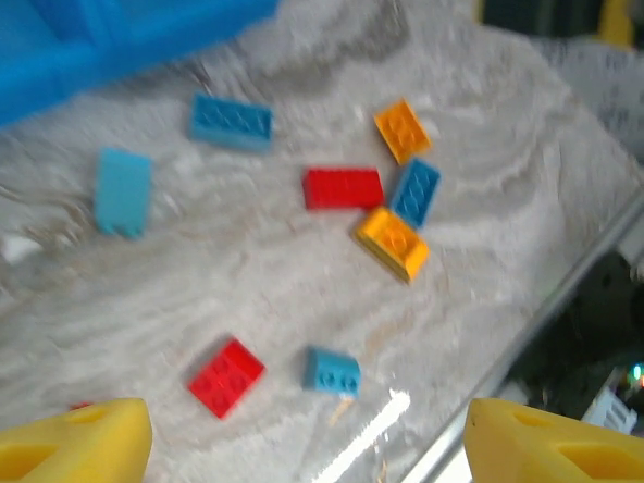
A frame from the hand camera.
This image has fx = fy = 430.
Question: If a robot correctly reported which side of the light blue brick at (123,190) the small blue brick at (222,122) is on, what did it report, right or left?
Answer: right

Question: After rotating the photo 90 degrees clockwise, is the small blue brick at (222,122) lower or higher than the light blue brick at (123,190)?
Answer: lower

